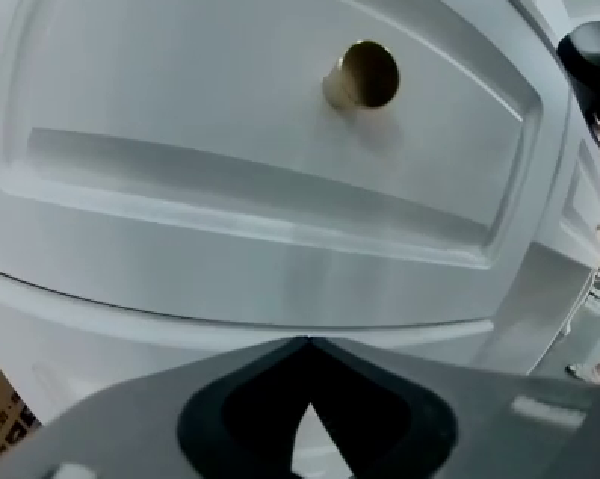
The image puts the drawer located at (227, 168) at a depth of 2.9 in.
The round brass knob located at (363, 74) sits 2.1 in from the camera.
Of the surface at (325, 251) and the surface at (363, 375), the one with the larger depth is the surface at (325, 251).
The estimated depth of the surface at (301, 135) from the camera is 2.9 in.
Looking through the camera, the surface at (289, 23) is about 2.2 in away.
